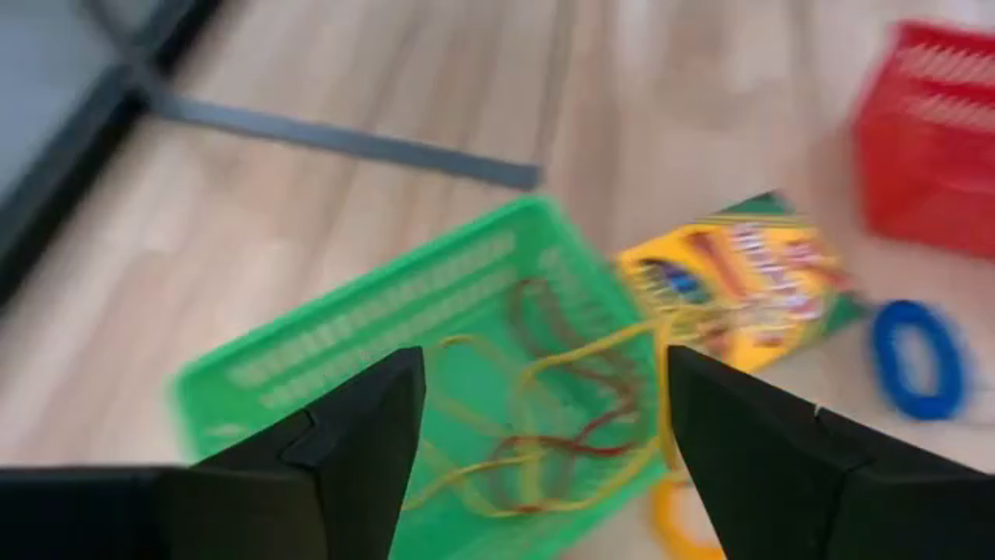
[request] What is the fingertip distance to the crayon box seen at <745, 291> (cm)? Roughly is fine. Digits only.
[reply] 15
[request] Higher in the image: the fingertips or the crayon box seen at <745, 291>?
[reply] the crayon box seen at <745, 291>
